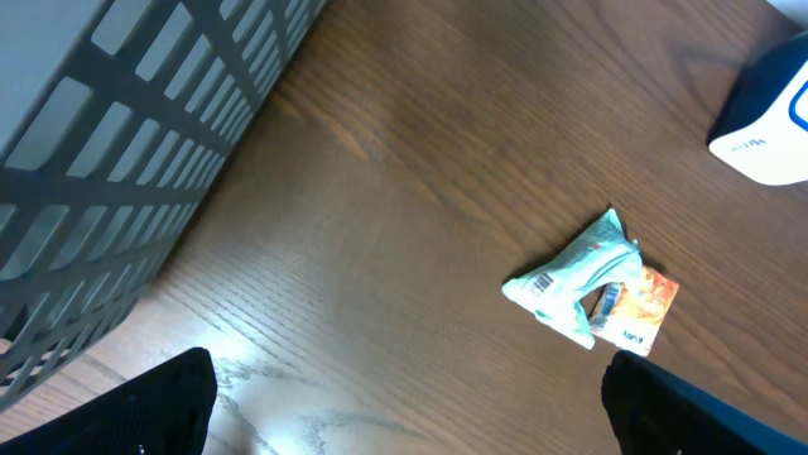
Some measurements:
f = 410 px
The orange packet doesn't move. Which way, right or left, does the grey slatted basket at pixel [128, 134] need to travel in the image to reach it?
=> Right.
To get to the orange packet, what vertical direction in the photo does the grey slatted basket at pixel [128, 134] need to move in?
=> Down.
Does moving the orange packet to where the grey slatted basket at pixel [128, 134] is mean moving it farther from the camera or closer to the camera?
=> Closer.
